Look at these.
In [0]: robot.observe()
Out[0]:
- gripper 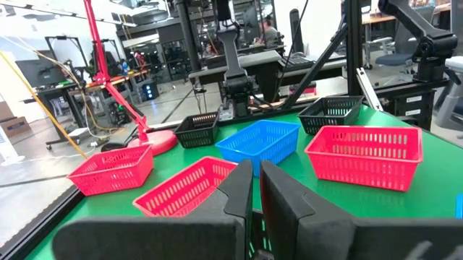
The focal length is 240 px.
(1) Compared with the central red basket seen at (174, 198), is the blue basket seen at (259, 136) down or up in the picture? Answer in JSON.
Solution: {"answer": "up"}
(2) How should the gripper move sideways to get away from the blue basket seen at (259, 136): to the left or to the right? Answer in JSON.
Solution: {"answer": "left"}
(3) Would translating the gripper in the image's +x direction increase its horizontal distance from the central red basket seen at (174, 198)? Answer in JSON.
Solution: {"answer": true}
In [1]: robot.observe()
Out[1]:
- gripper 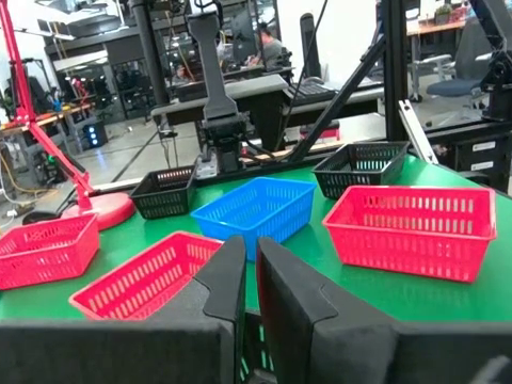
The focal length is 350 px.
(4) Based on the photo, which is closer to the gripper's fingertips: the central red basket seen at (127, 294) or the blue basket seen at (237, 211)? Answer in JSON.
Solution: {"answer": "central red basket"}
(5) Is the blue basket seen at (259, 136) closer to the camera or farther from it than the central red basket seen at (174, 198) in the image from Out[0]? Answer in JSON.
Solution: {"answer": "farther"}
